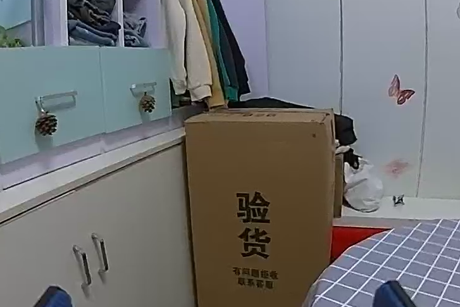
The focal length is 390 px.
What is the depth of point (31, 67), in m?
0.76
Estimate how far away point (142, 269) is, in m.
1.06
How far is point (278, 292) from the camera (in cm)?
126.2
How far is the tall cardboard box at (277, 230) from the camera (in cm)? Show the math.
Real size ≈ 45.7 cm
Edge pixels: (192, 230), (331, 230)
Size in the image = 331 − 192 = 139 px
Distance = focal length × real size / size in the image = 390 × 45.7 / 139 = 128.2 cm
